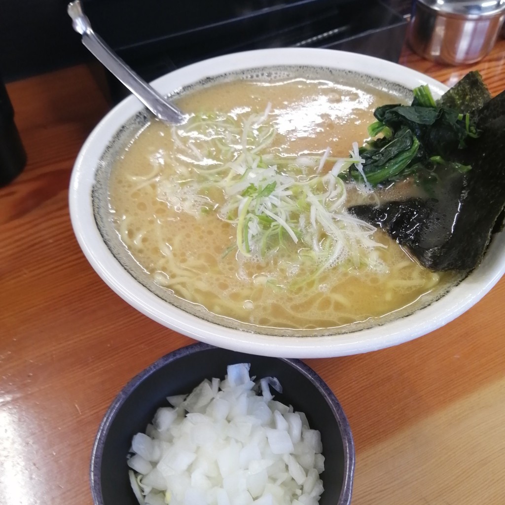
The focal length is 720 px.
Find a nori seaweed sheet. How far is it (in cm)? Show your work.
Pixel: (466, 94)
Opposite edges: (439, 106), (485, 85)
Size in the image = √((485 − 439)² + (106 − 85)²) = 51 px
True size ≈ 2.7 cm
Distance from the camera = focal length × true size / size in the image = 720 × 2.7 / 51 = 38.1 cm
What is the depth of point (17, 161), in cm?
44.4
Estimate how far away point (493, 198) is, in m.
0.34
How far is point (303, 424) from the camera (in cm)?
34.2
